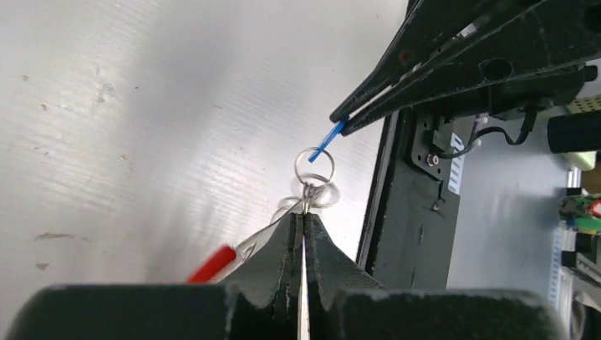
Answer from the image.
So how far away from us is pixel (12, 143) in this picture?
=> 19.3 centimeters
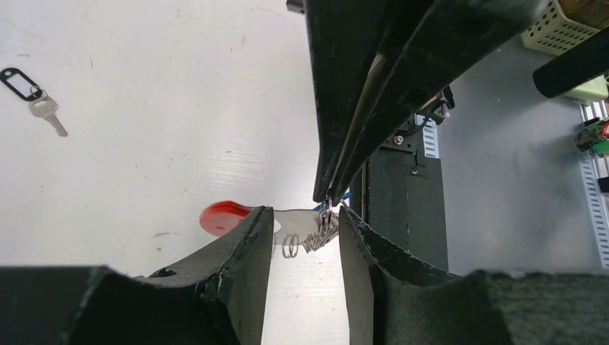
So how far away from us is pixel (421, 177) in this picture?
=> 48.3 centimeters
